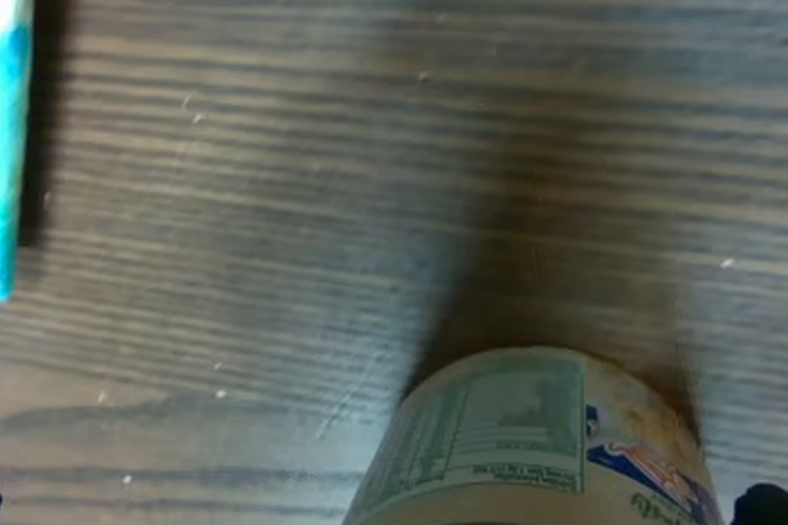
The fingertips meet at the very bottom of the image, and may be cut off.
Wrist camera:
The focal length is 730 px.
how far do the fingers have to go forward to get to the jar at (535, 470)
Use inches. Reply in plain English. 0.4in from the fingertips.
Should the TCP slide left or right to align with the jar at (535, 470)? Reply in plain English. Right for the jar at (535, 470).
